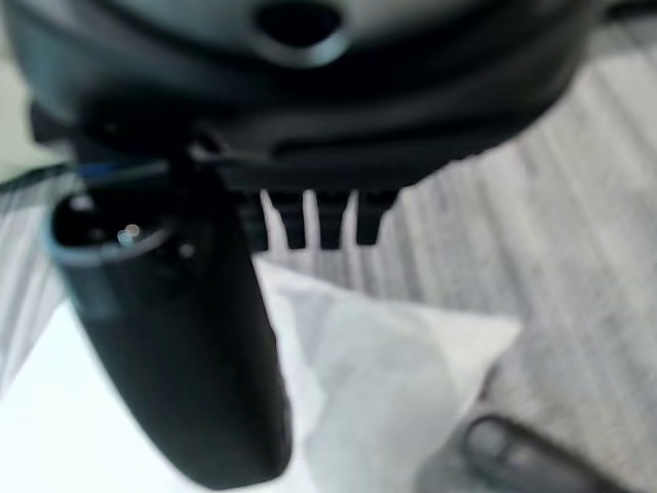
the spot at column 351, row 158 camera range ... 2.4 in
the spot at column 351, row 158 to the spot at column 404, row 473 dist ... 11.4 in
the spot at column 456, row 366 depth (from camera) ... 11.2 in
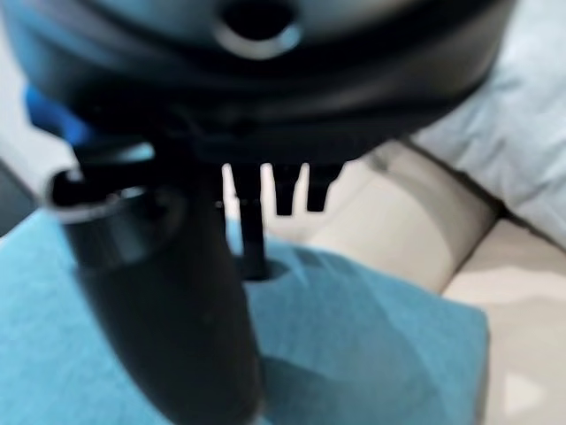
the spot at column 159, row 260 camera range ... 2.4 in
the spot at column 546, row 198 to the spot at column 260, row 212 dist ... 9.5 in
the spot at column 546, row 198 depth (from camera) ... 8.4 in
